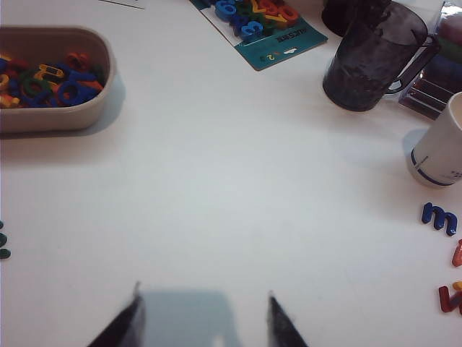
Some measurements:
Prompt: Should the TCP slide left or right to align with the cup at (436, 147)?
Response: Right.

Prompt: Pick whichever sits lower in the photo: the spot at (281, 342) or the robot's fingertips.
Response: The spot at (281, 342).

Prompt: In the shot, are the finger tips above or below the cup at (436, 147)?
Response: Below.

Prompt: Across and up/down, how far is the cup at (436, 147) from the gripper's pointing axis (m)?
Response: 0.201 meters to the right / 0.066 meters down.

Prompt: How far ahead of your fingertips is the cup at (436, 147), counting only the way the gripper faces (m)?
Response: Approx. 0.230 meters.

